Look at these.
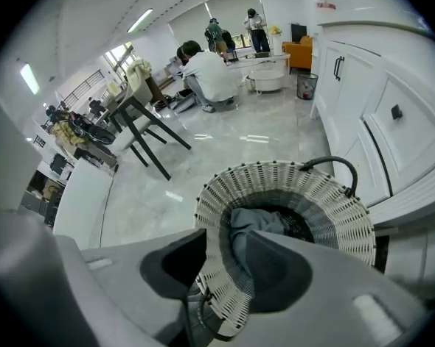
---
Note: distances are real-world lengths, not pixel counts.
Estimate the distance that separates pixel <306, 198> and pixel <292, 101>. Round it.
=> 129 cm
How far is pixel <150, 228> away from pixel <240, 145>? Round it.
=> 100 cm
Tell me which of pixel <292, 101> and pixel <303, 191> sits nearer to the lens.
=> Pixel <303, 191>
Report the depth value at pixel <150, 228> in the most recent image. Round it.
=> 77 cm
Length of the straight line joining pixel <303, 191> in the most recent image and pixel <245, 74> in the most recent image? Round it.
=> 271 cm
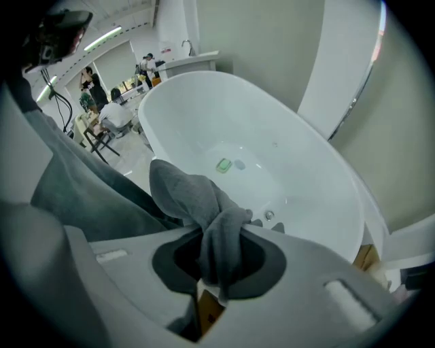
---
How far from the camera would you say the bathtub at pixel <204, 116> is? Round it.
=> 74 cm
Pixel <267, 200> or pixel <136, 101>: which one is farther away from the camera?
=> Pixel <136, 101>
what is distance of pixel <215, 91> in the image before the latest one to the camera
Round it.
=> 99 cm
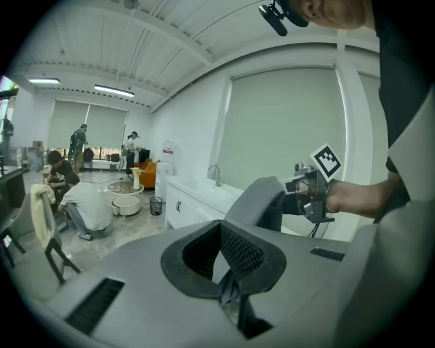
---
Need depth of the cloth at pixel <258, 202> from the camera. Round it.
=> 16 cm
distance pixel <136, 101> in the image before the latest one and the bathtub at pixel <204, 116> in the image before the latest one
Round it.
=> 201 cm
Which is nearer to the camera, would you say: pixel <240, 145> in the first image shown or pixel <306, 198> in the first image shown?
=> Pixel <306, 198> in the first image shown
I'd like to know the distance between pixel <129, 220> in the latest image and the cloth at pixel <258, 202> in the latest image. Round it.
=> 199 cm
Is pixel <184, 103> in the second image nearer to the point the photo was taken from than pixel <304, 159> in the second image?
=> Nope
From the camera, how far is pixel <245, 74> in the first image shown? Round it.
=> 188 cm
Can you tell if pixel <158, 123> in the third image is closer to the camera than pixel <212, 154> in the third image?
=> Nope
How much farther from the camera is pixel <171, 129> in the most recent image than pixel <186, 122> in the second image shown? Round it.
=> 178 cm
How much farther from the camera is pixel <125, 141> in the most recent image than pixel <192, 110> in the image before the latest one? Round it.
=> 280 cm
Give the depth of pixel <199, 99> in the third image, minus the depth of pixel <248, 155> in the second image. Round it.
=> 100 cm
